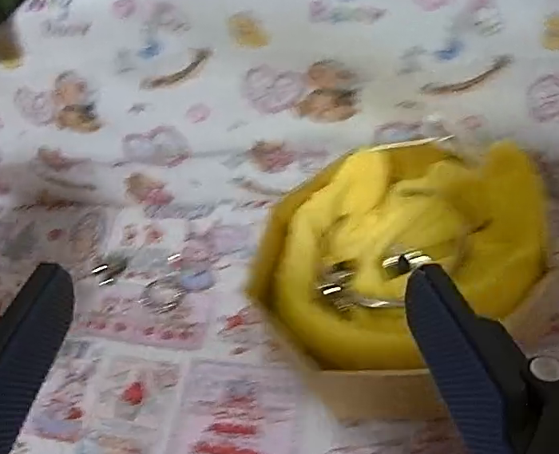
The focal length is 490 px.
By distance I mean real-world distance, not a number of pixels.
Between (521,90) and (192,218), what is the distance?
18.8cm

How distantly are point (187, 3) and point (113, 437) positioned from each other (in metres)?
0.195

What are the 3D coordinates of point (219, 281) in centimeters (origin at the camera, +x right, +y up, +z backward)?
(-3.1, -2.9, -25.2)

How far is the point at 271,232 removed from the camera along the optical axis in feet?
0.706

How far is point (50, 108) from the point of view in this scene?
24.0 cm

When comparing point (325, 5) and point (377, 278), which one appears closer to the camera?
point (325, 5)

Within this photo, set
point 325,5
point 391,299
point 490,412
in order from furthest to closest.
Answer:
point 391,299 > point 325,5 > point 490,412

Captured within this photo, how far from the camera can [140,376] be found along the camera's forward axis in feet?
0.724

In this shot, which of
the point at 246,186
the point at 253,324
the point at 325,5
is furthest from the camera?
the point at 246,186

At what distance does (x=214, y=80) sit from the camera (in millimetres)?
219

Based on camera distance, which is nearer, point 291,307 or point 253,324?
point 291,307

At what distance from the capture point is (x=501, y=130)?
0.206m

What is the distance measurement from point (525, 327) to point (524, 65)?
10.6 centimetres

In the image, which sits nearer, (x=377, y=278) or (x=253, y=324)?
(x=377, y=278)

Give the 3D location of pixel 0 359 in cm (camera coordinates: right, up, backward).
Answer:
(-4.9, -2.6, -7.6)

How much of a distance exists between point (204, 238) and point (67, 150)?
0.095m

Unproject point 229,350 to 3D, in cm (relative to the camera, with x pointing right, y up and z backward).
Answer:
(-2.2, -5.8, -22.3)

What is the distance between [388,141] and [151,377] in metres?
0.160

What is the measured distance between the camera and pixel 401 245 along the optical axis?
0.217 meters

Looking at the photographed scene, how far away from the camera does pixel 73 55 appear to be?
0.213 meters

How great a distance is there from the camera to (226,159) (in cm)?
25.6

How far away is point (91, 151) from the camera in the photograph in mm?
260

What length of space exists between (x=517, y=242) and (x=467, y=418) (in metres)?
0.106
